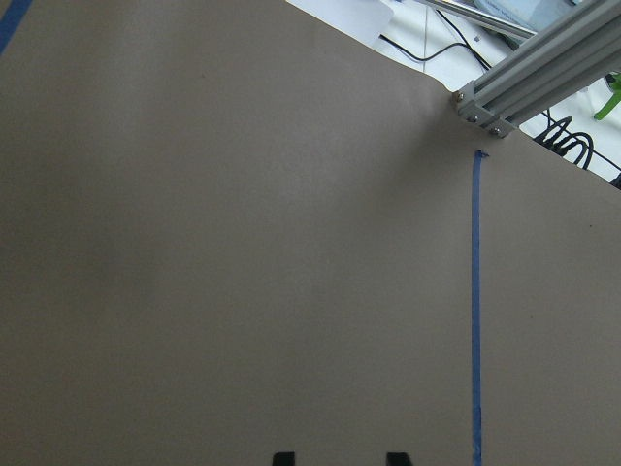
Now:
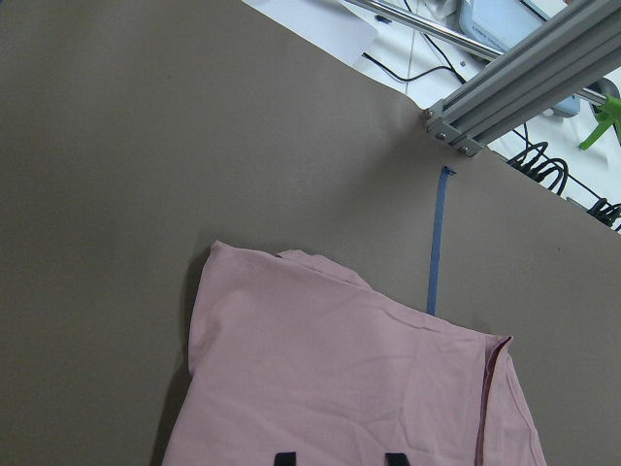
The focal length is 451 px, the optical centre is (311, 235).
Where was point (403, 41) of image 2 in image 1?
[417, 19]
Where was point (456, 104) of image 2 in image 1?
[488, 86]
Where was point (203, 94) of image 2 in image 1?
[238, 91]
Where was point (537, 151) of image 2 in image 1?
[559, 127]
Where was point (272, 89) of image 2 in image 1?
[304, 81]
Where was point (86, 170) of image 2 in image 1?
[132, 179]
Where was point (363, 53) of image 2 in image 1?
[380, 35]
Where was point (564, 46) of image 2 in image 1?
[606, 21]
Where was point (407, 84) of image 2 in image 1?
[424, 64]
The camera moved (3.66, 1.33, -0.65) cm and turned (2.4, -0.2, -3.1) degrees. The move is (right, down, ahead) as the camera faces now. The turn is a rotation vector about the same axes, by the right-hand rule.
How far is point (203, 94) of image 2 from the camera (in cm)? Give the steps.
Match in image 1: (238, 91)
Lens distortion: small
With the camera's turn undone = (238, 91) rotated by (-2.4, 0.2, 3.1) degrees = (248, 108)
Parallax in x = 248 - 203 = 45 px
Pixels from centre = 248 - 311 = -63 px
Depth = (focal length · move right - pixels from centre · move ahead) / parallax = (451 · 3.66 - (-63) · (-0.65)) / 45 = (1650.66 - 40.95) / 45 = 1609.71 / 45 = 35.8 cm
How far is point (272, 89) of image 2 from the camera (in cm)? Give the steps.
Match in image 1: (304, 81)
Lens distortion: small
With the camera's turn undone = (304, 81) rotated by (-2.4, 0.2, 3.1) degrees = (313, 102)
Parallax in x = 313 - 272 = 41 px
Pixels from centre = 313 - 311 = 2 px
Depth = (focal length · move right - pixels from centre · move ahead) / parallax = (451 · 3.66 - 2 · (-0.65)) / 41 = (1650.66 - (-1.3)) / 41 = 1651.96 / 41 = 40.3 cm
